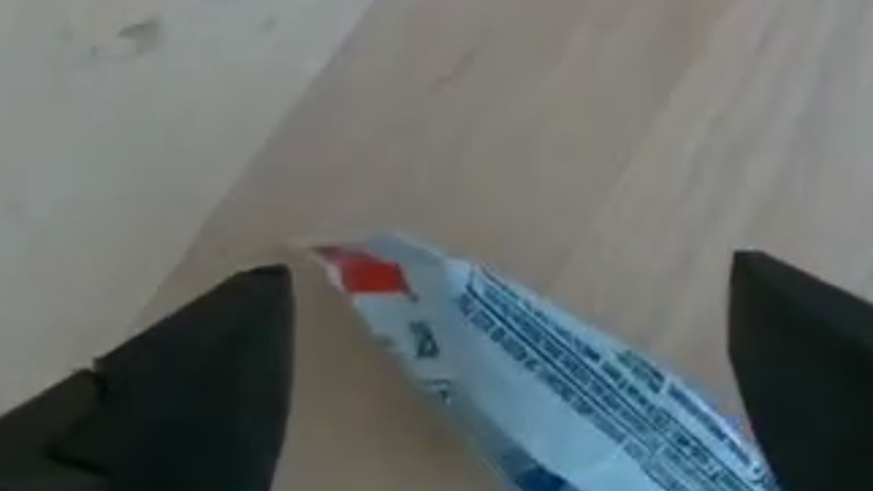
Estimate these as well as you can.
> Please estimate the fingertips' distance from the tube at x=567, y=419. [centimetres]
The distance from the fingertips to the tube at x=567, y=419 is 2.4 centimetres.
